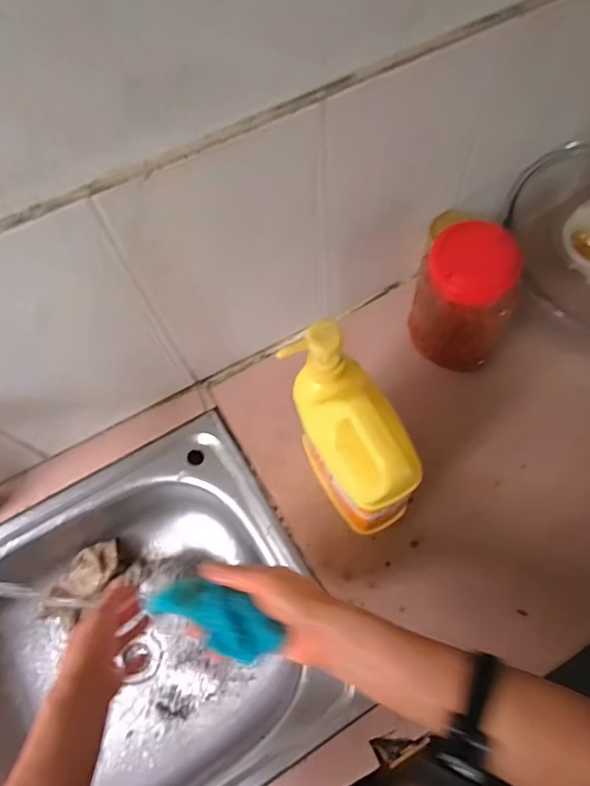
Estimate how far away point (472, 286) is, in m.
0.557
